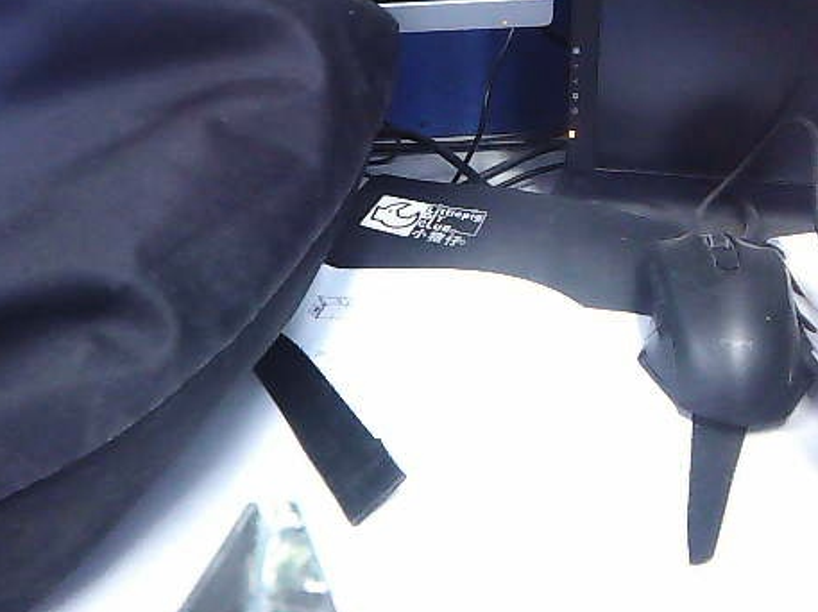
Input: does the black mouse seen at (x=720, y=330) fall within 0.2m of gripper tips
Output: no
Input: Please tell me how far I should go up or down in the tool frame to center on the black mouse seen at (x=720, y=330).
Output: 0.155m down
